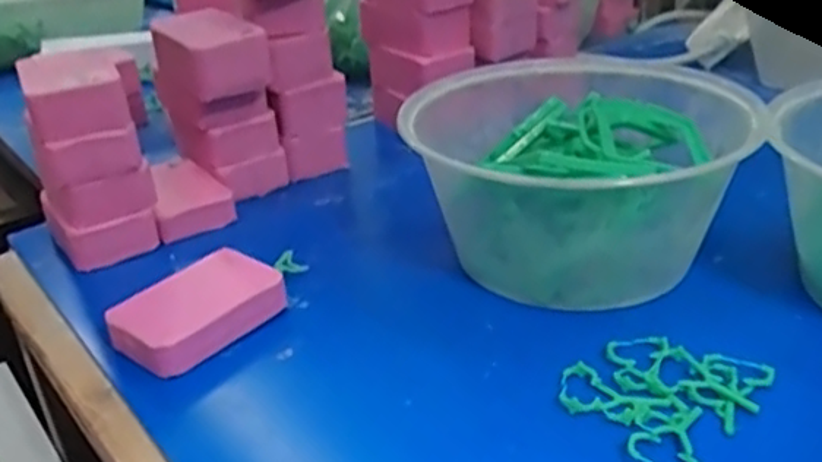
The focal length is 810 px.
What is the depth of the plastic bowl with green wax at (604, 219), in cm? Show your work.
Endpoints: (397, 128), (767, 128)
Actual size ≈ 18.6 cm
Size in pixels = 767 - 397 = 370 px
Depth = focal length × actual size / size in pixels = 810 × 18.6 / 370 = 40.7 cm
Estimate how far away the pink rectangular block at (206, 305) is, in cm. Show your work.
Endpoints: (121, 353), (275, 269)
Actual size ≈ 8.0 cm
Size in pixels = √((275 - 121)² + (353 - 269)²) = 175 px
Depth = focal length × actual size / size in pixels = 810 × 8.0 / 175 = 37.0 cm
